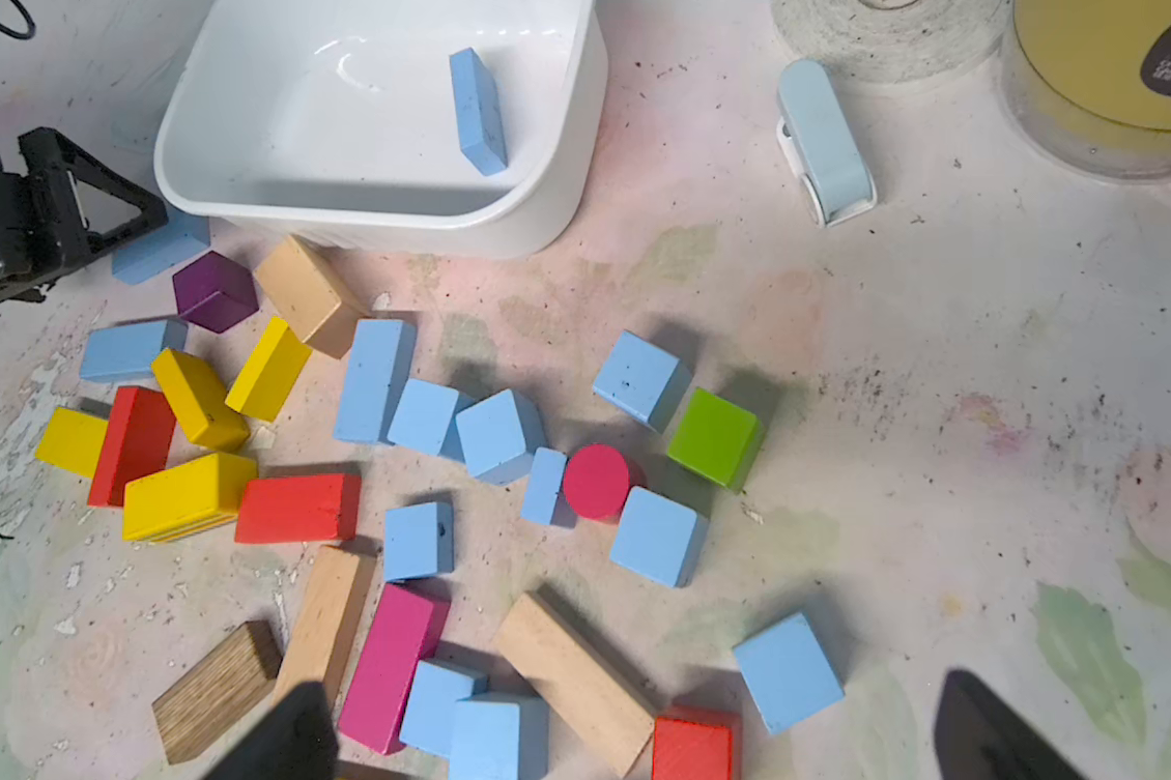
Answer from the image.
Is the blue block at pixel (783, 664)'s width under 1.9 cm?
nope

